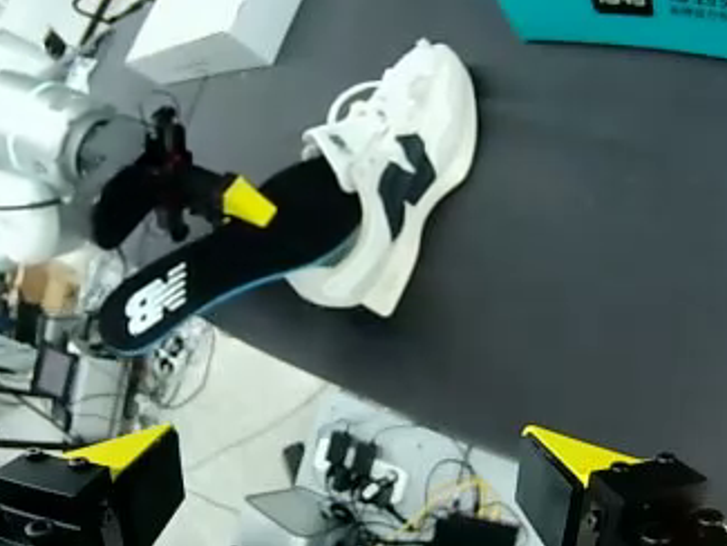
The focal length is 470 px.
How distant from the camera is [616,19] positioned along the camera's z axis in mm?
345

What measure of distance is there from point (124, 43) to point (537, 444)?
148.1cm

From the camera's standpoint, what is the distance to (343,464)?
3.769ft

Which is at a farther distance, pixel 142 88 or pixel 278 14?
pixel 142 88

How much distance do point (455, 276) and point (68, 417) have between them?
2.01m

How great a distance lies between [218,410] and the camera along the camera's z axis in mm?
1674

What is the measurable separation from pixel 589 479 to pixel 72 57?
1.93 metres

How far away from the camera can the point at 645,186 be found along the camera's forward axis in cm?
35.1

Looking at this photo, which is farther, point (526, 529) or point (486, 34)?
point (526, 529)

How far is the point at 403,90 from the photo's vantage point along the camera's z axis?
0.43 metres

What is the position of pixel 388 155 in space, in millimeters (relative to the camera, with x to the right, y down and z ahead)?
(22, -104, 410)

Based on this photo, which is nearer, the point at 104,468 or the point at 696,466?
the point at 104,468

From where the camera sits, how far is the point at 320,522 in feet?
3.50

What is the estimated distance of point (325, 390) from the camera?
1425 millimetres

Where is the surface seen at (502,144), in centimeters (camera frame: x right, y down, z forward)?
(13.5, -12.5, 43.7)

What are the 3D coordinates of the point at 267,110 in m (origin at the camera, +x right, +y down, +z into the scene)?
(-0.140, -0.236, 0.654)

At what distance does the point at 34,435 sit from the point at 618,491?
263.3 centimetres

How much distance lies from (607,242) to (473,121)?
0.18m

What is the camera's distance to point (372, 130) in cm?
42.0

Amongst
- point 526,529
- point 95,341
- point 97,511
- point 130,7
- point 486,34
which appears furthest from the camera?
point 130,7

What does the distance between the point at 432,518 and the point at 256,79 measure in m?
1.01

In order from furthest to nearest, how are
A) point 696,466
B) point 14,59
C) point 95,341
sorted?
point 14,59 > point 95,341 > point 696,466

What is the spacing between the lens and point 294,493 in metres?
1.19
